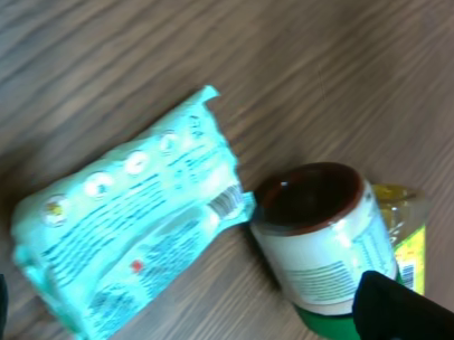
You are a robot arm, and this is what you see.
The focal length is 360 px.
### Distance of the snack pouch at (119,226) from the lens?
It's 162 millimeters away.

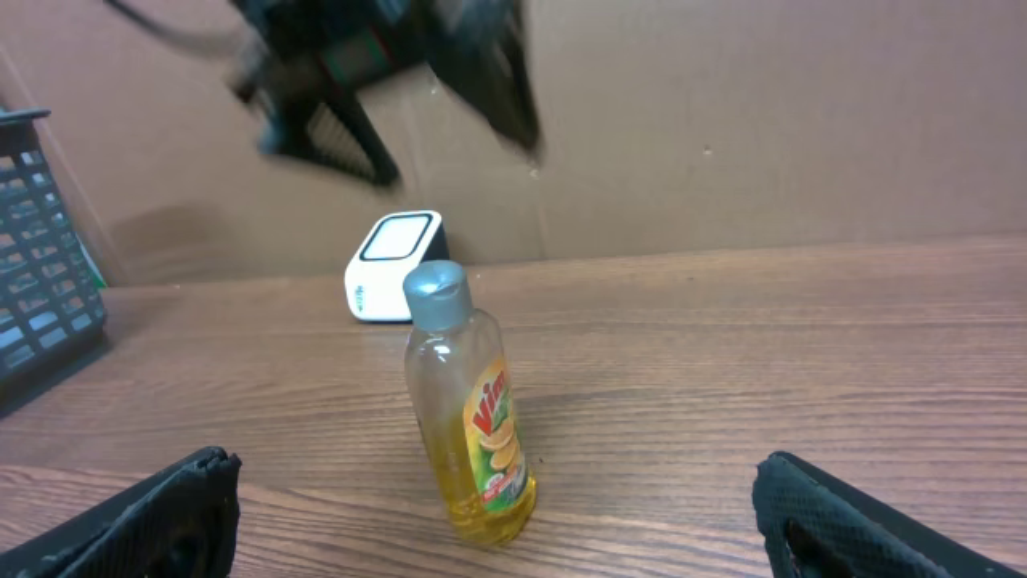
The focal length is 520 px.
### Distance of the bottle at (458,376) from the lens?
It's 254 millimeters away.

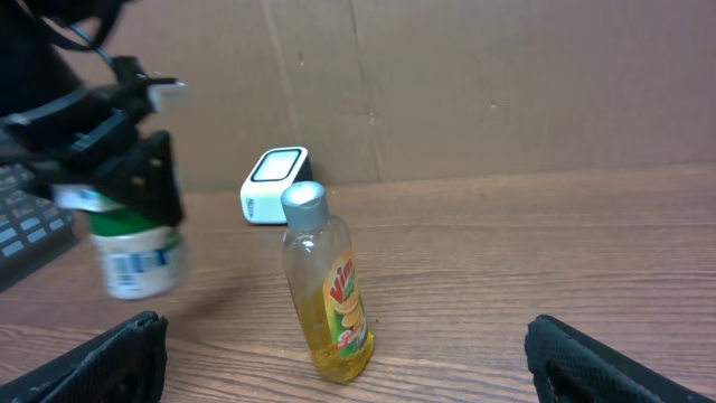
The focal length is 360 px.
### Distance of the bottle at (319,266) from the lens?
It's 255 millimeters away.

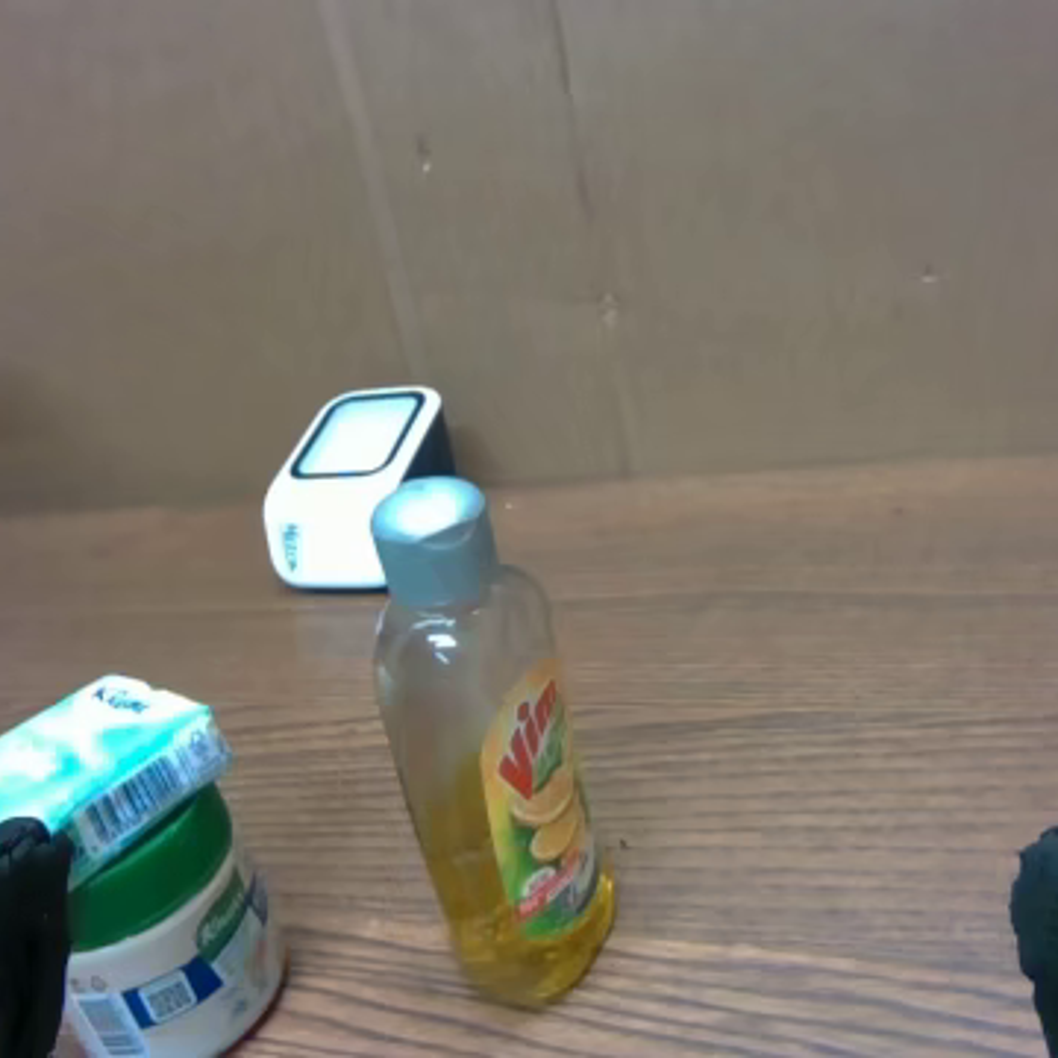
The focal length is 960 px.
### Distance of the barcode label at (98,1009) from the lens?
It's 275 millimeters away.

